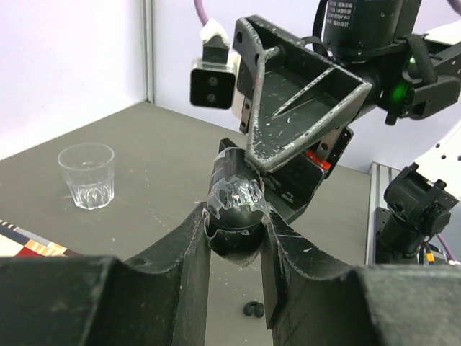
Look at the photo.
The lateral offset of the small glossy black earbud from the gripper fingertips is 25 mm right.
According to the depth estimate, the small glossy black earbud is 370 mm from the camera.
